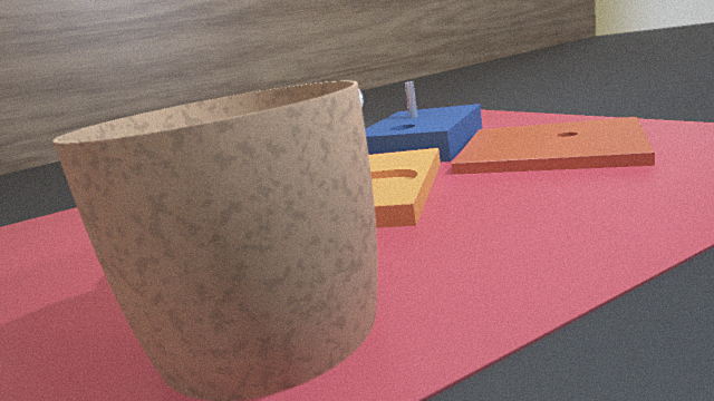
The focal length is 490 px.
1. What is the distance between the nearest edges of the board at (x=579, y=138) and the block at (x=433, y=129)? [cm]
around 0.6 cm
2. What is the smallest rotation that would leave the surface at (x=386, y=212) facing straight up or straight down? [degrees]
around 90°
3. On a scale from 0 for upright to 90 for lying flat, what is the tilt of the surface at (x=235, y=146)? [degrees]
around 0°
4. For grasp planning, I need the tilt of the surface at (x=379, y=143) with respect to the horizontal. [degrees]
around 90°
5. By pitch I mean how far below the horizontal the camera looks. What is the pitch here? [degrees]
around 18°
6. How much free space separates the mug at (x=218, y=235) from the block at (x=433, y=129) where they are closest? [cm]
around 17.5 cm
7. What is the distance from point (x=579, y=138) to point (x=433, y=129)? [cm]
around 10.4 cm
